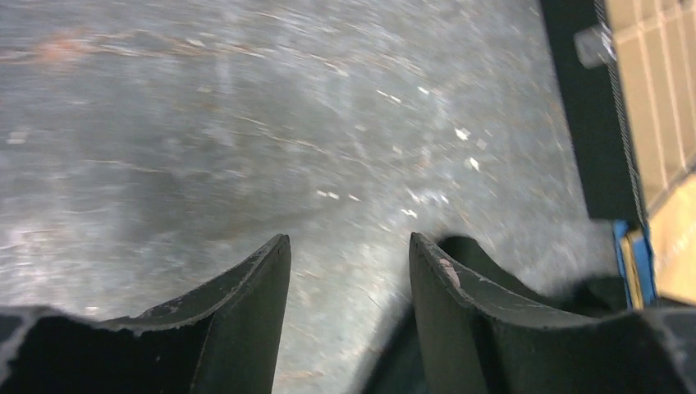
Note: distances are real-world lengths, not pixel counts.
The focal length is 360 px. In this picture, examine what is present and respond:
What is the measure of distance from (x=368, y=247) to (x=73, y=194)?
146mm

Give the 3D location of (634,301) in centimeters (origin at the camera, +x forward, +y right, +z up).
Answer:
(39.8, 31.8, -11.8)

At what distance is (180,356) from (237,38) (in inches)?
6.40

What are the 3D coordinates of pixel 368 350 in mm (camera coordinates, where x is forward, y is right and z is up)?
(214, 9, -92)

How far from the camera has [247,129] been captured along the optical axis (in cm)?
17.7

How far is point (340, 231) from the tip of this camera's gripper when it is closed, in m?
0.06

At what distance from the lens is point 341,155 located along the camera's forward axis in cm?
20.6

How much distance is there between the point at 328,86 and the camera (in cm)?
20.2

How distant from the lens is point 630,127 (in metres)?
0.31

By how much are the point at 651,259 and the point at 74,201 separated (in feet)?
1.64

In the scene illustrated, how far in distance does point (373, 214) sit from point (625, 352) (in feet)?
0.60

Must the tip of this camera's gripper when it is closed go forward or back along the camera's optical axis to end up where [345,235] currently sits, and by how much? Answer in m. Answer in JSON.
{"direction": "forward", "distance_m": 0.058}

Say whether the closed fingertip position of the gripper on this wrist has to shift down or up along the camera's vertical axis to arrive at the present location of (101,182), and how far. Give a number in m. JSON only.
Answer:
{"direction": "up", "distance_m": 0.025}

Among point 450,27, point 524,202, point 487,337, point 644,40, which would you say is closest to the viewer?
point 487,337

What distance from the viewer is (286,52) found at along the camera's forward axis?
0.19 meters

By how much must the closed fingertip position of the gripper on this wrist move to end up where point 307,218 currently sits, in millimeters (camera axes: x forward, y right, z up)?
(44, -23, 7)

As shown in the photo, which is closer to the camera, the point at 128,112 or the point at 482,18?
the point at 128,112

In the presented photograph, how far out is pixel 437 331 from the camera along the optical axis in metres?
0.10

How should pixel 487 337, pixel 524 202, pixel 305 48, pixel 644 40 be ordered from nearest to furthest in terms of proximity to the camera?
pixel 487 337, pixel 305 48, pixel 524 202, pixel 644 40

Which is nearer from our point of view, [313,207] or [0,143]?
[0,143]

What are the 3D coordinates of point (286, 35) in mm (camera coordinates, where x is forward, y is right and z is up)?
(189, -36, 87)

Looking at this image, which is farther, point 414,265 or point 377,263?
point 377,263

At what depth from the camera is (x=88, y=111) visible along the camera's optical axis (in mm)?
143

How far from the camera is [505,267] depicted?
0.29 m

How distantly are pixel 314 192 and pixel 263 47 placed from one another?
0.263ft

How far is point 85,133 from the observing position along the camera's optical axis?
142 millimetres

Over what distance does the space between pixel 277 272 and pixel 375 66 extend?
15.3 cm
